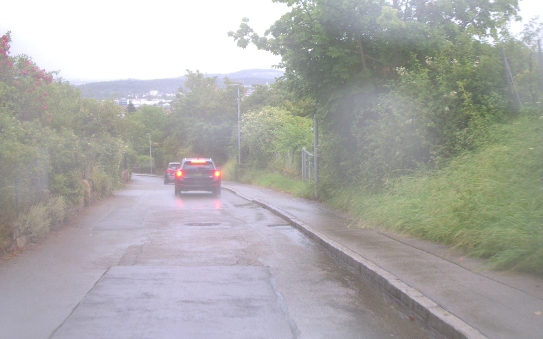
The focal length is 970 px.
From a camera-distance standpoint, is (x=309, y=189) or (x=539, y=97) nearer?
(x=539, y=97)

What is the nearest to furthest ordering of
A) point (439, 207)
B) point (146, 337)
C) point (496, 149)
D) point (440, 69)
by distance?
point (146, 337), point (439, 207), point (496, 149), point (440, 69)

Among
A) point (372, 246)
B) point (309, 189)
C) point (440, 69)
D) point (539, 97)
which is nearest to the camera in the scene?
point (372, 246)

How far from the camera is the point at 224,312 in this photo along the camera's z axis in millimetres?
9065

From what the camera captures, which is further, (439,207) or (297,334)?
(439,207)

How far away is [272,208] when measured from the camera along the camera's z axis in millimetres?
26233

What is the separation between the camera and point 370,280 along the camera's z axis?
37.1 ft

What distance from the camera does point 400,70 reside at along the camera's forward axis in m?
23.3

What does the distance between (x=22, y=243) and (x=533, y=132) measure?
28.9 ft

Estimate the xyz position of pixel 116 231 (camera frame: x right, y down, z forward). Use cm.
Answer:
(-293, 124, 1849)

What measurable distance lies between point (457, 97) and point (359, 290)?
9889 millimetres

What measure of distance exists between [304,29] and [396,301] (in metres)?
13.9

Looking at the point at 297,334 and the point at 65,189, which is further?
the point at 65,189

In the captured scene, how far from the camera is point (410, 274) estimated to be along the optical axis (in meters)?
10.6

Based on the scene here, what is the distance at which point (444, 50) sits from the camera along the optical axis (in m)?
21.5

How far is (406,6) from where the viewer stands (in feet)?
75.7

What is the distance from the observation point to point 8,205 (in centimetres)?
1443

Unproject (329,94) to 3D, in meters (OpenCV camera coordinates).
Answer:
(1.52, -1.82, 24.64)

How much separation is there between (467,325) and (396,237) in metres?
7.39

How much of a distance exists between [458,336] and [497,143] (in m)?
11.9

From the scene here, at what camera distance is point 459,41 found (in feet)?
75.0

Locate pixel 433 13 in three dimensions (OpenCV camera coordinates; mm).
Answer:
(4031, -3754, 23921)

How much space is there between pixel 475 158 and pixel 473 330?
30.0 feet
